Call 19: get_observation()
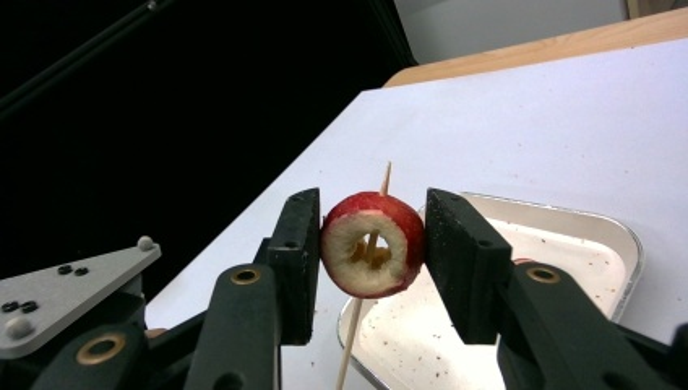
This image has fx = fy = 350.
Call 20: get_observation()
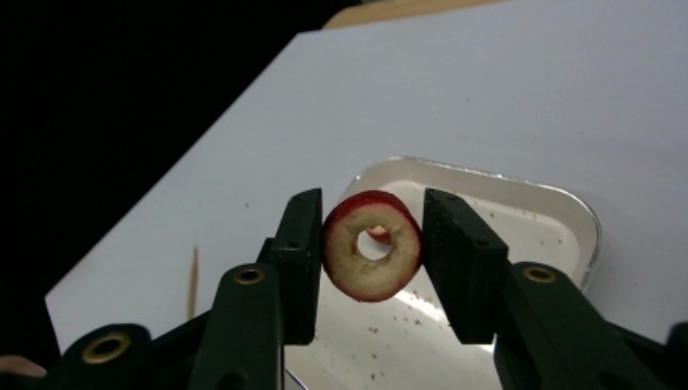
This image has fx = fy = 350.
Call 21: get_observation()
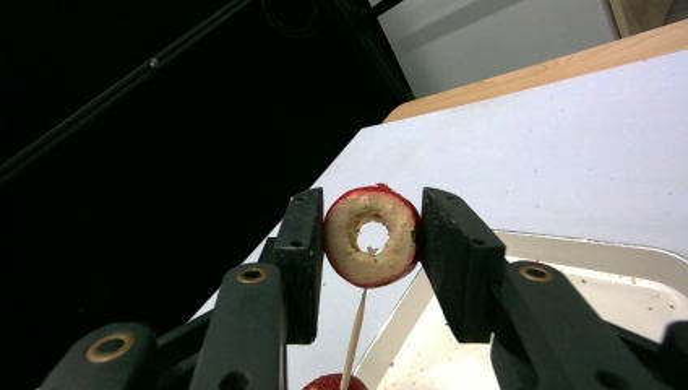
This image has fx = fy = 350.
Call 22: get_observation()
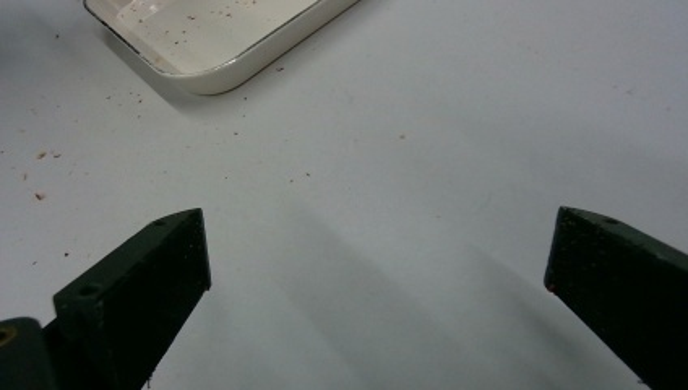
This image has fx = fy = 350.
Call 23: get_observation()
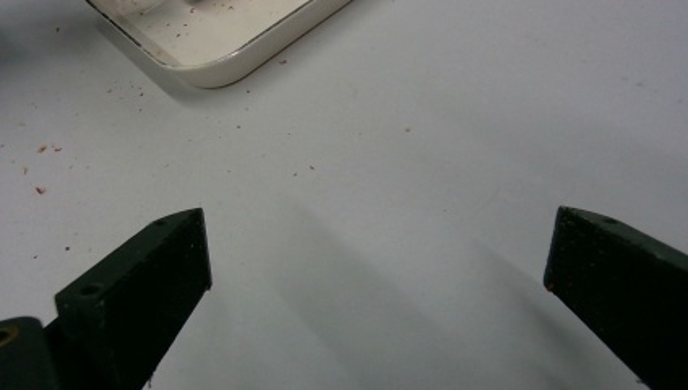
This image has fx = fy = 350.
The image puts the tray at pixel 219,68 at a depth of 16.5 centimetres.
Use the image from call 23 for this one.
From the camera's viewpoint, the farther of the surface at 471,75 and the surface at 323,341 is the surface at 471,75.
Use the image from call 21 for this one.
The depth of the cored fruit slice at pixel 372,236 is 36.1 centimetres.
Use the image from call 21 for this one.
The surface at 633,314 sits 16.7 centimetres from the camera.
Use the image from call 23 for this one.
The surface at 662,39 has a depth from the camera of 15.4 centimetres.
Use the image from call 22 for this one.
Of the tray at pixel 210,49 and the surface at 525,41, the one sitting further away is the tray at pixel 210,49.
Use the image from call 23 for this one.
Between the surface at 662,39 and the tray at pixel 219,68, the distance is 19.9 centimetres.
